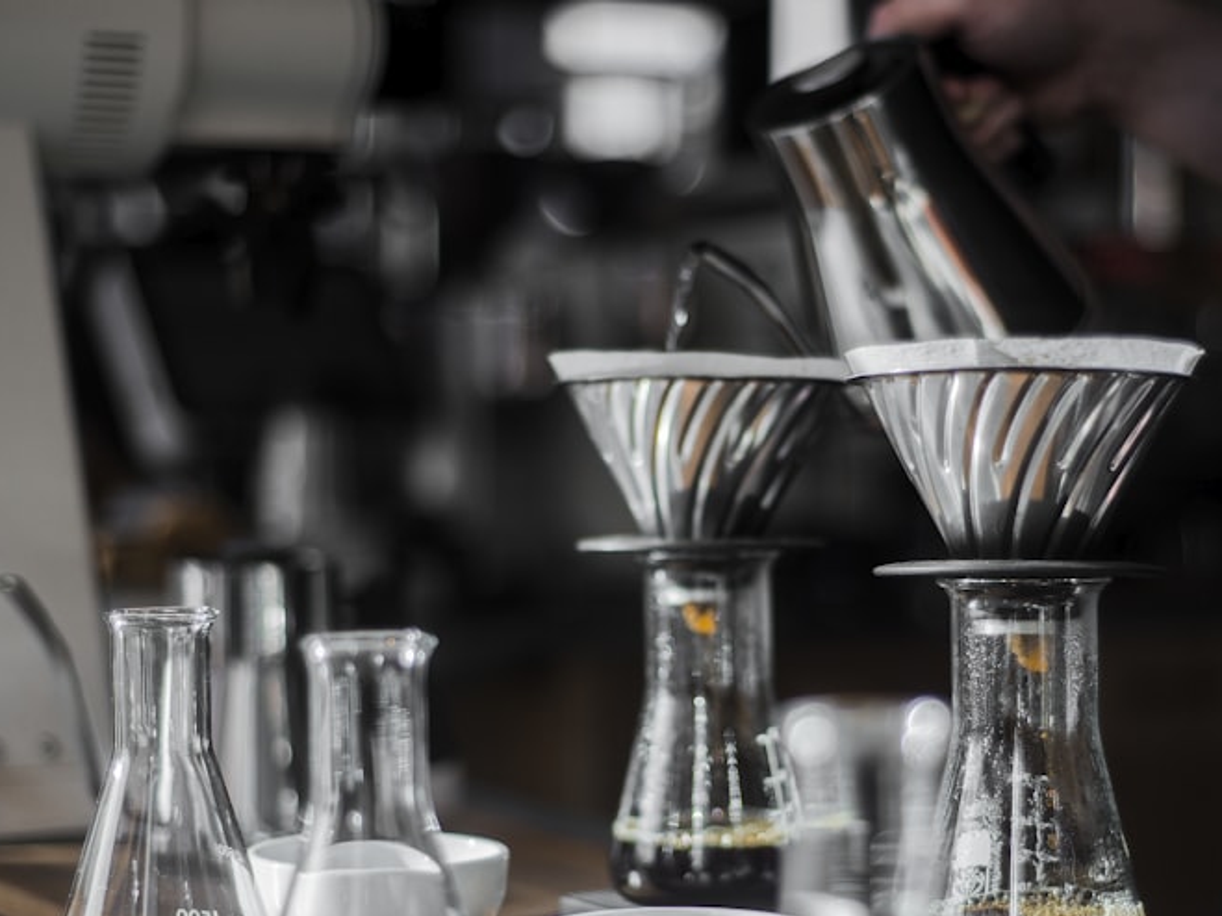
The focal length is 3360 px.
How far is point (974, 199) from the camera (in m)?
1.33
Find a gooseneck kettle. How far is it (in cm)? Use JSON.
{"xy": [907, 206], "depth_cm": 132.4}
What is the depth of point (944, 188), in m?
1.32
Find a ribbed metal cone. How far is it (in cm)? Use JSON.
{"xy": [1020, 431], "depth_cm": 106.6}
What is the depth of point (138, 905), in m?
1.08
